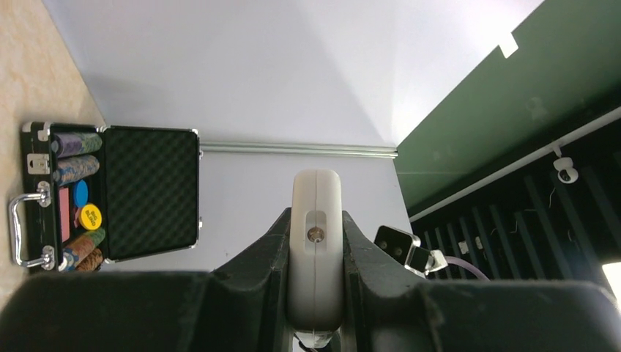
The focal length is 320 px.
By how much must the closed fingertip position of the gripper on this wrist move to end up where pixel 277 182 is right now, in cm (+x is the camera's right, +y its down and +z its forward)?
(-12.5, 0.1, 90.3)

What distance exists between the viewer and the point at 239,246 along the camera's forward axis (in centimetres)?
92.5

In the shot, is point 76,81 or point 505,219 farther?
point 505,219

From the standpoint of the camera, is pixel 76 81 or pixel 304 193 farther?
pixel 76 81

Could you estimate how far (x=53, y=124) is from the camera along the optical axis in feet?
1.51

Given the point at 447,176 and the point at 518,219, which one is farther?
the point at 447,176

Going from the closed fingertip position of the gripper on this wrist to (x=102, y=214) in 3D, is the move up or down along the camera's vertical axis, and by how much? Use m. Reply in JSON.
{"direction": "down", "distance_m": 0.061}

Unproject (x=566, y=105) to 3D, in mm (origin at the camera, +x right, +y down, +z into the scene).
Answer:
(1377, -389, 1716)

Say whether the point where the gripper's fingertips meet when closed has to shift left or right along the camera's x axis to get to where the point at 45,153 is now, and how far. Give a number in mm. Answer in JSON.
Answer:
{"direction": "left", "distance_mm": 387}

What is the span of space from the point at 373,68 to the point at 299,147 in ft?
1.33

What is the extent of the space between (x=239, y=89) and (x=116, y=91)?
0.951 ft

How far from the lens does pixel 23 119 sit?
453mm

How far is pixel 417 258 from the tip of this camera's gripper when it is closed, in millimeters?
214

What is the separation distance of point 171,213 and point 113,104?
323 mm

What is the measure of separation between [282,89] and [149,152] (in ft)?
1.18

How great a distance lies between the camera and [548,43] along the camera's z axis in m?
1.35

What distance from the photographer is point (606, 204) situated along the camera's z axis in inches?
60.22

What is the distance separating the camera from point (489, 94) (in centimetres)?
163.1

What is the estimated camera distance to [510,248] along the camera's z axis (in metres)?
2.05

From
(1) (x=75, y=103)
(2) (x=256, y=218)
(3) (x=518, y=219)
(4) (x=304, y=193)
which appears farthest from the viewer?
(3) (x=518, y=219)

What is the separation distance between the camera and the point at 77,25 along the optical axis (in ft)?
1.92

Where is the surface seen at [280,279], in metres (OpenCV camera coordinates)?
(-0.009, 0.026, 0.081)

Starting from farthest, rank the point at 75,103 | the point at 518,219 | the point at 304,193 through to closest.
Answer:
1. the point at 518,219
2. the point at 75,103
3. the point at 304,193

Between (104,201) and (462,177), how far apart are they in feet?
7.63

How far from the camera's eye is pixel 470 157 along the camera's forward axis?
2183 millimetres

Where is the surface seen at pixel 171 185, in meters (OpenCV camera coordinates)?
(-0.347, 0.022, 0.759)

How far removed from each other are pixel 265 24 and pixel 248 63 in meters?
0.12
